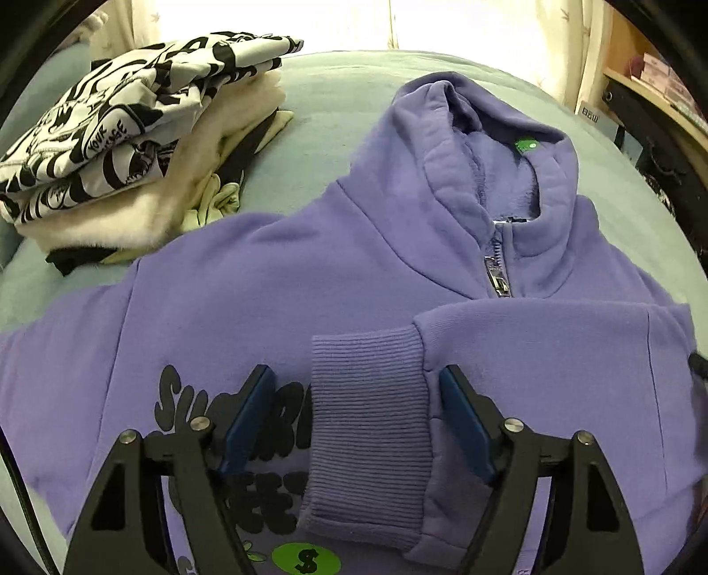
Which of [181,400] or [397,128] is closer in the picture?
[181,400]

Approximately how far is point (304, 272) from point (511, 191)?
181 millimetres

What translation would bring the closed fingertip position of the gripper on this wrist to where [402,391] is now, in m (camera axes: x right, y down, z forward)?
(0.020, 0.002, -0.026)

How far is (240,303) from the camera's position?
0.128 m

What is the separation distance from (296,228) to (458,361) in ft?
0.363

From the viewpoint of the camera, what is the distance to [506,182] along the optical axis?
19.4cm

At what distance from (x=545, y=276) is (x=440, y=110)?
16.8 cm

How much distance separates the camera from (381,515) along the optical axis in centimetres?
7.9

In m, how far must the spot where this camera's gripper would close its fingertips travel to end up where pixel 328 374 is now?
0.023

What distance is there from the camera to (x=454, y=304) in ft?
0.405

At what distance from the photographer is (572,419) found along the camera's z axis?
9.2 centimetres

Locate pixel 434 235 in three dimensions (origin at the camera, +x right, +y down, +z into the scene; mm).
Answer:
(48, -37, 151)

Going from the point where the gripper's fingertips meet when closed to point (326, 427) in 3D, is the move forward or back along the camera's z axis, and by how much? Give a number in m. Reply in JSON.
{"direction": "back", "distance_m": 0.030}

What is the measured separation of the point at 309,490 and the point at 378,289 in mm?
98

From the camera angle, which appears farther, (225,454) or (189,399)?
(189,399)

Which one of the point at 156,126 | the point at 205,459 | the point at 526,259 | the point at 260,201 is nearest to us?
the point at 205,459

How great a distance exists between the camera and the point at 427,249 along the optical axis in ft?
0.486

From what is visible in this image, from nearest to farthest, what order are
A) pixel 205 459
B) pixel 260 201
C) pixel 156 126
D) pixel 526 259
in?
pixel 205 459 < pixel 156 126 < pixel 526 259 < pixel 260 201

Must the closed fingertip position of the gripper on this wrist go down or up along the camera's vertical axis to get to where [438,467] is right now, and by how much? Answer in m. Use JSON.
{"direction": "down", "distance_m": 0.031}

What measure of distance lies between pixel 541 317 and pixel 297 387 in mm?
129

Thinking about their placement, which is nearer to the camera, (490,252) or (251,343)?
(251,343)

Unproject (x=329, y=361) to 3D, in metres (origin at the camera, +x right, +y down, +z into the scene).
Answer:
(-0.010, 0.026, 0.112)

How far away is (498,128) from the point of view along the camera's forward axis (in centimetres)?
24.0

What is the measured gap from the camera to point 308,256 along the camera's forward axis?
141mm

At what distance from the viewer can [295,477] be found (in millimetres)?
92

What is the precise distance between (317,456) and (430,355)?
0.062m

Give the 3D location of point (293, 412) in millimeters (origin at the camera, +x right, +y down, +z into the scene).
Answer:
(-25, 48, 107)
